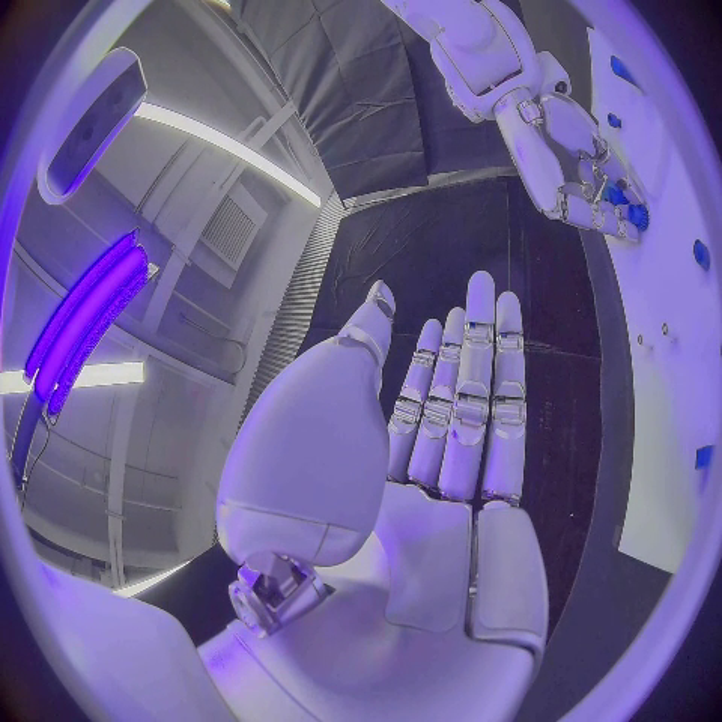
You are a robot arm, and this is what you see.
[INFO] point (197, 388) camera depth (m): 1.481
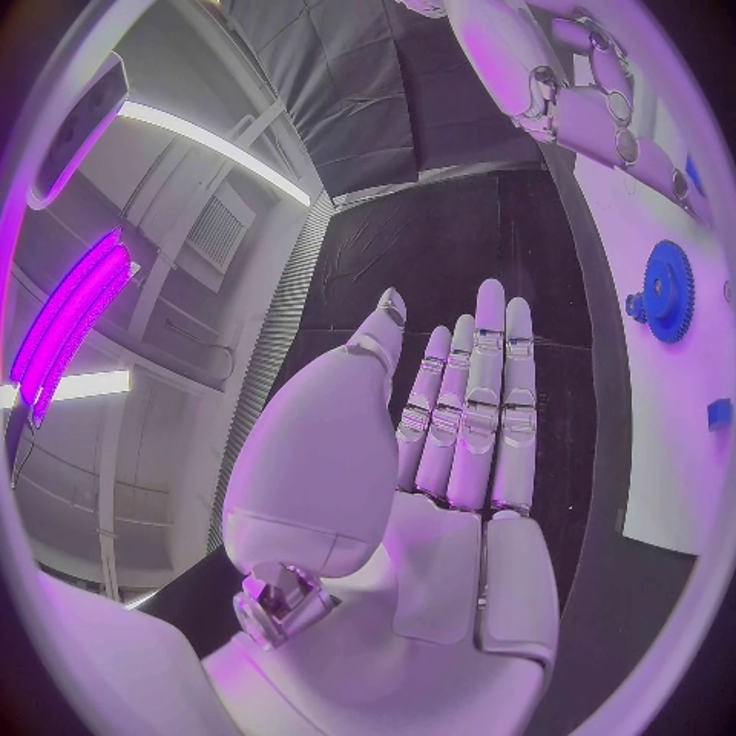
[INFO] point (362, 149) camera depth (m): 0.910
